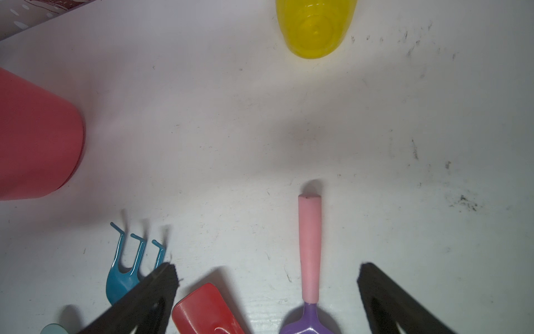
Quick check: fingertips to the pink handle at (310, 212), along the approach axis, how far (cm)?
9.4 centimetres.
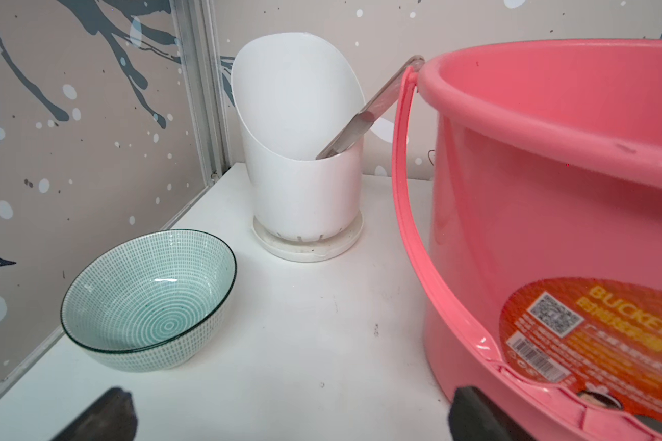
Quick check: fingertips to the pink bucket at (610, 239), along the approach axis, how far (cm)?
2.6 centimetres.
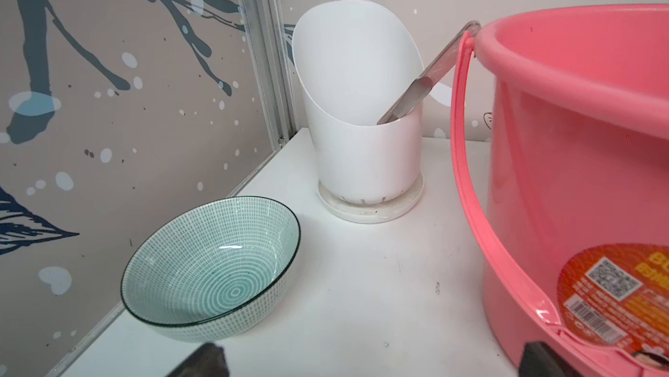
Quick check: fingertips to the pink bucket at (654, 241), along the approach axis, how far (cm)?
2.0 centimetres.
